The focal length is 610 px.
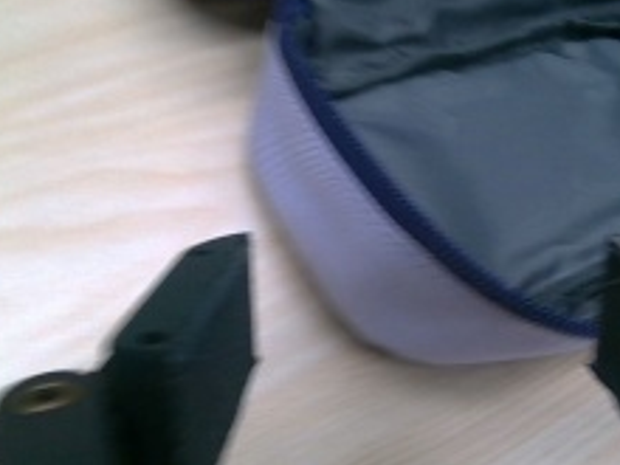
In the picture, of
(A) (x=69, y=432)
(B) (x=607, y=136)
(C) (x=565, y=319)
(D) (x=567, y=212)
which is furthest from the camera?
(B) (x=607, y=136)

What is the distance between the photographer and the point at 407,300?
141 mm

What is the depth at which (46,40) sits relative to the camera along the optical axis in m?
0.207

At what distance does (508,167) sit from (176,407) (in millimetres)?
153

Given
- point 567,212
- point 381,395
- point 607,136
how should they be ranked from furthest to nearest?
point 607,136, point 567,212, point 381,395

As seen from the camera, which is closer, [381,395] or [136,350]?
[136,350]

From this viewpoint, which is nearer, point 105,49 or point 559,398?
point 559,398

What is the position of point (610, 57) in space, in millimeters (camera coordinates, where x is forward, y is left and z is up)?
(228, -116, 68)

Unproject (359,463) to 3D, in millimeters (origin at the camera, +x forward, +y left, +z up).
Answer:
(142, -12, -55)

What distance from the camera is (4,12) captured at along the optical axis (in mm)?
212

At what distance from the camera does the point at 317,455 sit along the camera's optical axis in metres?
0.143

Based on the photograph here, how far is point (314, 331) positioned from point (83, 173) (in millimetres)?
80

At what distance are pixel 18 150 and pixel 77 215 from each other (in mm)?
29

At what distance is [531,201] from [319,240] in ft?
0.250

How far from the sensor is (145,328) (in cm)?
7.5

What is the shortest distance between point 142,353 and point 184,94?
14.4 cm

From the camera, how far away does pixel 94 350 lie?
152 millimetres

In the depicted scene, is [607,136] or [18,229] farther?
[607,136]

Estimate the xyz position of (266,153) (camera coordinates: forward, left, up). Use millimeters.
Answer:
(168, 11, 21)

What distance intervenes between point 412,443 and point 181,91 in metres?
0.129

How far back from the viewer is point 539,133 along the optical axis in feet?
0.671

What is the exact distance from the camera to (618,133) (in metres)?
0.208

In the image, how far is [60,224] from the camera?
0.558 ft
